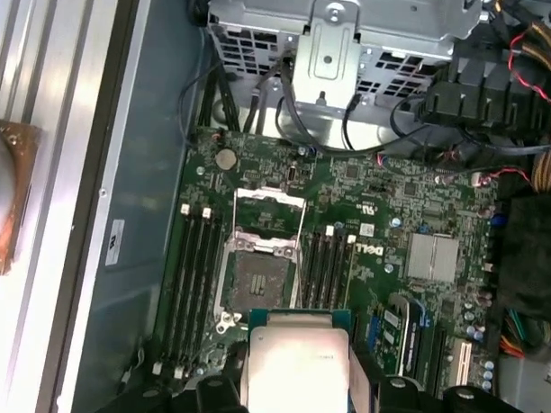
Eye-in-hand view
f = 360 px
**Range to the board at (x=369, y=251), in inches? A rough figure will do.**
About 14 in.

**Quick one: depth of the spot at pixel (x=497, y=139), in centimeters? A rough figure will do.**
About 34 cm.

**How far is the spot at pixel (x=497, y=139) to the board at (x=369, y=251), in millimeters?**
About 163 mm.

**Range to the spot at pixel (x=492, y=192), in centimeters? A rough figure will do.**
About 35 cm.

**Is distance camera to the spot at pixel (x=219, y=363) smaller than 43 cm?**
Yep.

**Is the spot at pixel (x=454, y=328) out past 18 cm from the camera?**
Yep.

